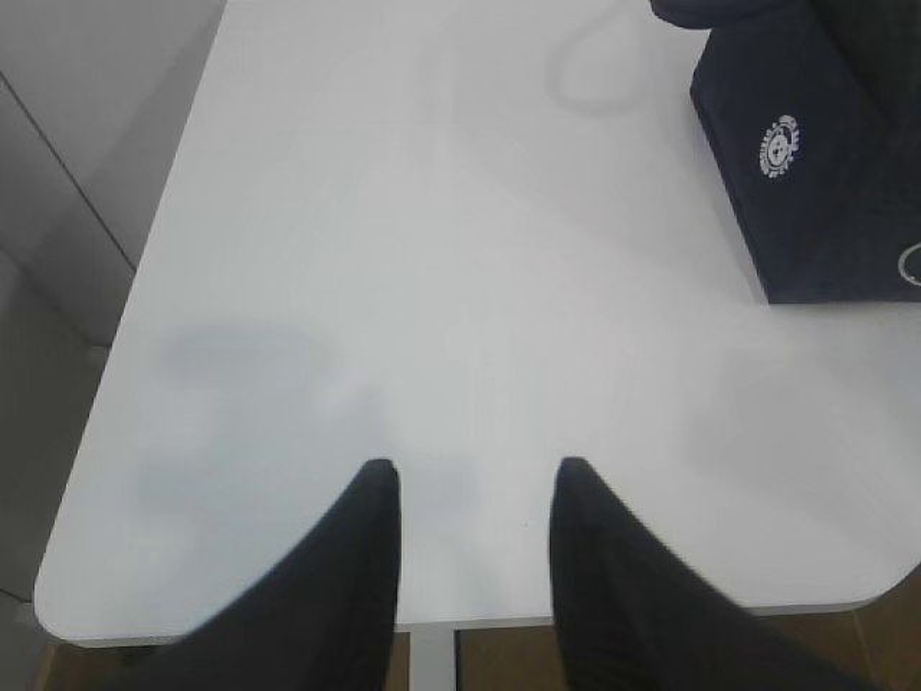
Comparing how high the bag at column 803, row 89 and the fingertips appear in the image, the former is higher.
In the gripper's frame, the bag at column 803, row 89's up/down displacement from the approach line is 5.5 centimetres up.
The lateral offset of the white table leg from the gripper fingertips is 1.9 centimetres left.
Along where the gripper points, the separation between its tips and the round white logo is 31.7 centimetres.
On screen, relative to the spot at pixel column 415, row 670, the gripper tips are higher.
